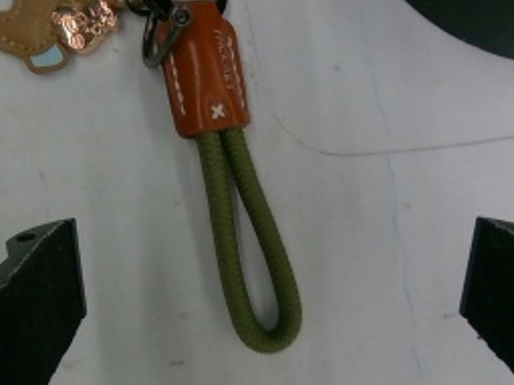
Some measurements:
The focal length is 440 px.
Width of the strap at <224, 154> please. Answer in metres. About 0.019 m.
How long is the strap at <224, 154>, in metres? 0.068 m.
